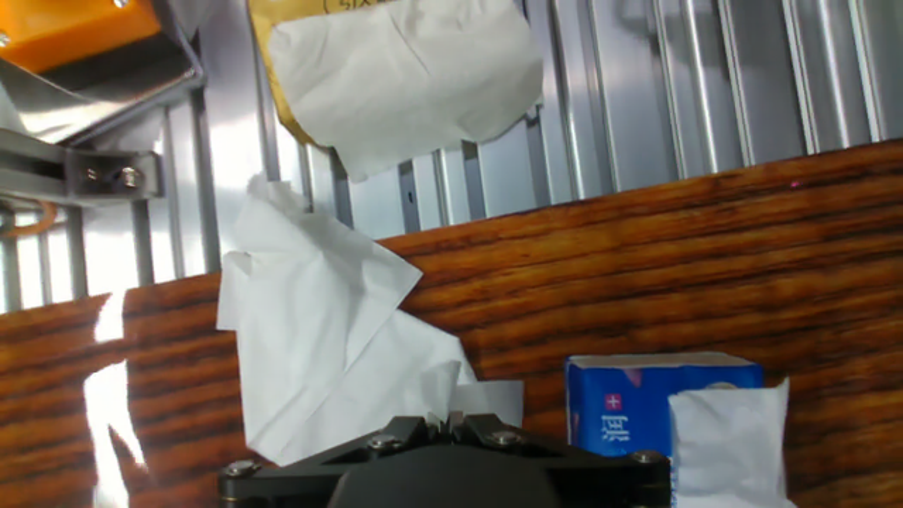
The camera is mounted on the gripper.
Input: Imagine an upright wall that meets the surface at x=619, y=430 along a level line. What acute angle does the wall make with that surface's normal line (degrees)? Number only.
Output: 5
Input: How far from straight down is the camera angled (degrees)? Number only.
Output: 4
